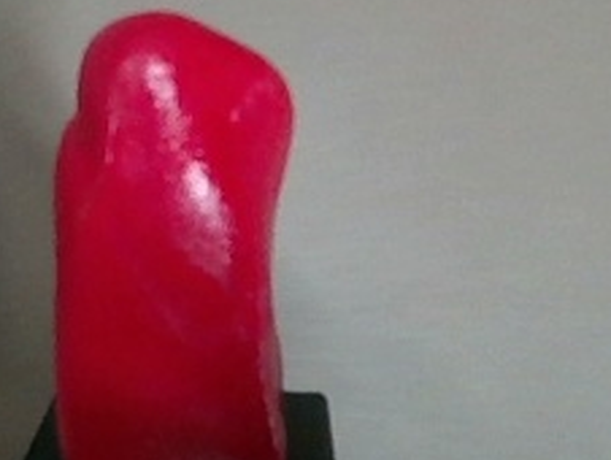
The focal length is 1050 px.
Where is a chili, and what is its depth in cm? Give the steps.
Location: (171, 334)
Edges: (55, 369), (279, 391)
Size in the image = √((279 − 55)² + (391 − 369)²) = 225 px
Physical size ≈ 2.7 cm
Depth = focal length × physical size ÷ size in the image = 1050 × 2.7 ÷ 225 = 12.6 cm
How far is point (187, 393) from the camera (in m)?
0.122
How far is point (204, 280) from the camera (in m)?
0.120
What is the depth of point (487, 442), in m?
0.220
